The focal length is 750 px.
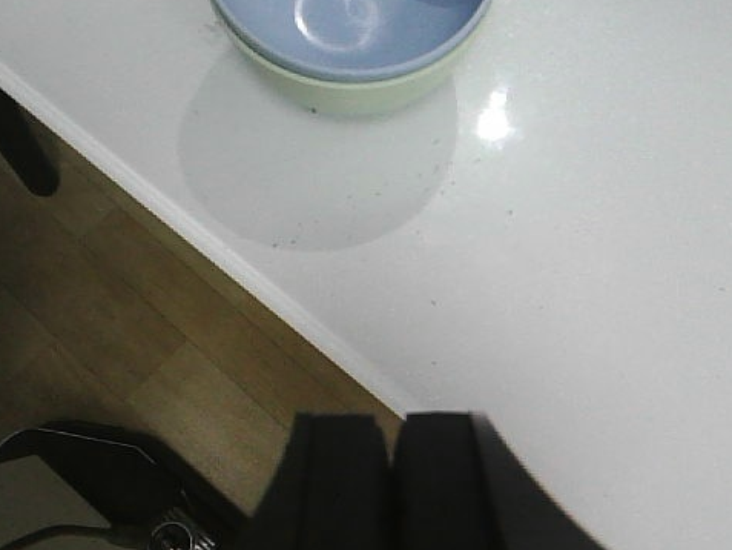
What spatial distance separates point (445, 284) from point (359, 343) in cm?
5.0

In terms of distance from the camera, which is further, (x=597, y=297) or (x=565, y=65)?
(x=565, y=65)

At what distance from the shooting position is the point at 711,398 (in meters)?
0.34

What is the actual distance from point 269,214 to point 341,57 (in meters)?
0.09

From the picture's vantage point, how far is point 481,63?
1.317 feet

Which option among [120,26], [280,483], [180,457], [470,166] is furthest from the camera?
[180,457]

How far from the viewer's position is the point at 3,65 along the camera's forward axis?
398mm

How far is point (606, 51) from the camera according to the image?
40.5 centimetres

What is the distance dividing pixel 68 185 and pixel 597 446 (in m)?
1.17

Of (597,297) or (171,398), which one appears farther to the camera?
(171,398)

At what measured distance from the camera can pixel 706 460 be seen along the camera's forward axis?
12.94 inches

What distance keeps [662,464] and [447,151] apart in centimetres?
17.7

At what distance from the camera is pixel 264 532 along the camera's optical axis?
8.4 cm

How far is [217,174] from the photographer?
14.81 inches

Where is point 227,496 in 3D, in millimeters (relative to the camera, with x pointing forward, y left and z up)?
(1120, 202, -325)

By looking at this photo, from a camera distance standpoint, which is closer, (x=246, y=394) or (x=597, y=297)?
(x=597, y=297)

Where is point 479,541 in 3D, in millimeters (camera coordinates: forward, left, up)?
(85, -13, -30)

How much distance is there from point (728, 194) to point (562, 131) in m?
0.09

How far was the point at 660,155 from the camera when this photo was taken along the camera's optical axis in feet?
1.25

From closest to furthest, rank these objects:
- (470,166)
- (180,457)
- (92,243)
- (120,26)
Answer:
(470,166)
(120,26)
(180,457)
(92,243)

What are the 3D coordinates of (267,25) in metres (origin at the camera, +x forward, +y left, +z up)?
(0.375, 0.049, 0.124)

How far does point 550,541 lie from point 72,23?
405 mm

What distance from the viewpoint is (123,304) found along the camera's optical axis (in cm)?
122.7
